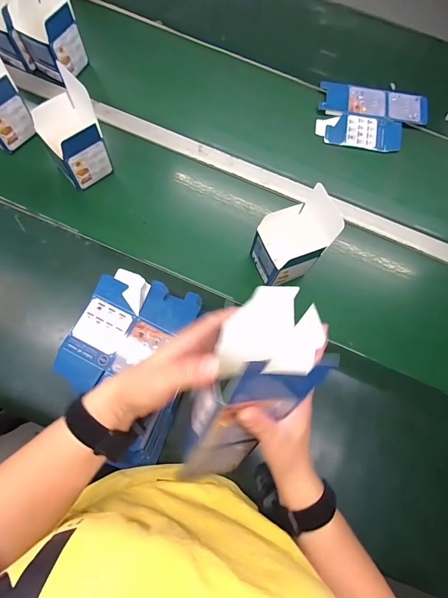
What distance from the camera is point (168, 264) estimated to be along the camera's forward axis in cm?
70.2

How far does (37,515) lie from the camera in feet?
0.902

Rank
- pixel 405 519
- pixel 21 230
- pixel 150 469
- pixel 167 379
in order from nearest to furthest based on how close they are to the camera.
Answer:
pixel 167 379 → pixel 150 469 → pixel 405 519 → pixel 21 230

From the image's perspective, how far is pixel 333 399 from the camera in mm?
578

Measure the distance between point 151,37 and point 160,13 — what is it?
5.7cm

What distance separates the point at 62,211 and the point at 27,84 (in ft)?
0.796

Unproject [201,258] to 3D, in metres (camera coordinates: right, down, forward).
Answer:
(-0.047, -0.086, 0.700)

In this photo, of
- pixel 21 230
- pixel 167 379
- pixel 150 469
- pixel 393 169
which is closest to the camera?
pixel 167 379

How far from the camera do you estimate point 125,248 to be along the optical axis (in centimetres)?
66.9

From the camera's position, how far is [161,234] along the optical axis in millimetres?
681

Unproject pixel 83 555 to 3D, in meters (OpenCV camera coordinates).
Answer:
(-0.084, 0.152, 0.198)

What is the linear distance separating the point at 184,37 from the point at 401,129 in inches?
20.68

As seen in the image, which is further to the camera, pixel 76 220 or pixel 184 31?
pixel 184 31

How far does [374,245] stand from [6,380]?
70.4cm

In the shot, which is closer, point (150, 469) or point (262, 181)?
point (150, 469)

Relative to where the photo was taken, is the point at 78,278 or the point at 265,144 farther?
the point at 265,144

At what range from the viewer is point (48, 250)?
0.609 m

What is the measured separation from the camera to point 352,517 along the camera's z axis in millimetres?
532

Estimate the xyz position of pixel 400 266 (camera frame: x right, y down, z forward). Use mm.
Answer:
(340, -63, 641)

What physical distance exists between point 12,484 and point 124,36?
35.60 inches

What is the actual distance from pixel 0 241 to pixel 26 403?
11.69 inches

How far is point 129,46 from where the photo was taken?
770 millimetres

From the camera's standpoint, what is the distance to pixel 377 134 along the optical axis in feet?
2.287
